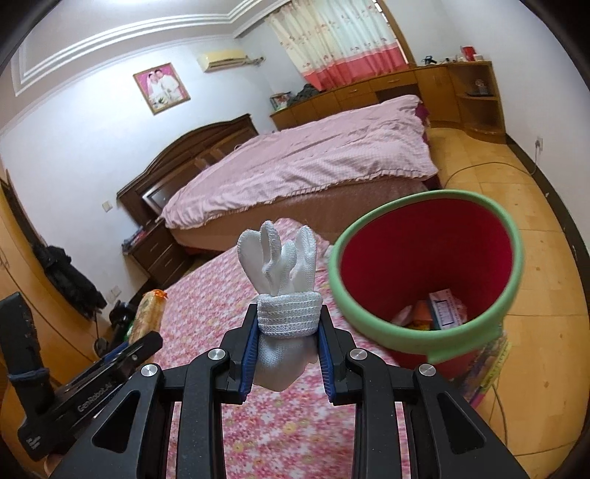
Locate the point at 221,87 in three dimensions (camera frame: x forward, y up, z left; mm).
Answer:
(2446, 2278, 949)

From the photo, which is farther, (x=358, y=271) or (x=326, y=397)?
(x=358, y=271)

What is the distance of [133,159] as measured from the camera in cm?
175.3

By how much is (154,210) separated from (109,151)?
32.40 inches

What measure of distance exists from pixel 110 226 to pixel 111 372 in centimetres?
220.8

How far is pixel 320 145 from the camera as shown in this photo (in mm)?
1140

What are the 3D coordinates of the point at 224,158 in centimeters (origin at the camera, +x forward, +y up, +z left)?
(221.6, 99.5, 69.5)

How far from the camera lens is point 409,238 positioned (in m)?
0.334

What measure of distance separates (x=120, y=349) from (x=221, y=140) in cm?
283.6

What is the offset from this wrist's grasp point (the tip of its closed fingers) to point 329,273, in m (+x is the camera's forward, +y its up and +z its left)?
(0.134, 0.011, -0.045)

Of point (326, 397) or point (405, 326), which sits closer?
point (326, 397)

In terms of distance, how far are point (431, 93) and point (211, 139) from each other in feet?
8.790

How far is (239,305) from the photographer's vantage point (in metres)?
0.330

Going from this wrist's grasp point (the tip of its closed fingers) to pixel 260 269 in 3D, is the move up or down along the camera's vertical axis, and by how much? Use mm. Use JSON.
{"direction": "up", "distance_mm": 28}

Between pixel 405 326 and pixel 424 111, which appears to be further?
pixel 424 111

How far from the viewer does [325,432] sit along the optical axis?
14.4cm

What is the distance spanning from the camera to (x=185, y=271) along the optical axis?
6.269 ft

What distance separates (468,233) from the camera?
10.33 inches

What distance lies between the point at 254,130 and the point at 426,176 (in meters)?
2.837

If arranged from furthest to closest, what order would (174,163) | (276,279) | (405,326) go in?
1. (174,163)
2. (405,326)
3. (276,279)

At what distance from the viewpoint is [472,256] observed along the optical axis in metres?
0.273

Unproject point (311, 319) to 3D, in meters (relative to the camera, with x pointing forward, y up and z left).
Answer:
(0.097, -0.029, -0.009)

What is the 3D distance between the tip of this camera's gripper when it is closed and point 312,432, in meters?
0.120

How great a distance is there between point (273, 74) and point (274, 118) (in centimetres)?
84.3

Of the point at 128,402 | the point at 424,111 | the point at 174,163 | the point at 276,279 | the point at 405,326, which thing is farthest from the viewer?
the point at 174,163

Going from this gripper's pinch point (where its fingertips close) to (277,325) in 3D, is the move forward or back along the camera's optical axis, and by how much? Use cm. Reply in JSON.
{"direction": "back", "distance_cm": 3.4}

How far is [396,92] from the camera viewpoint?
6.741 feet
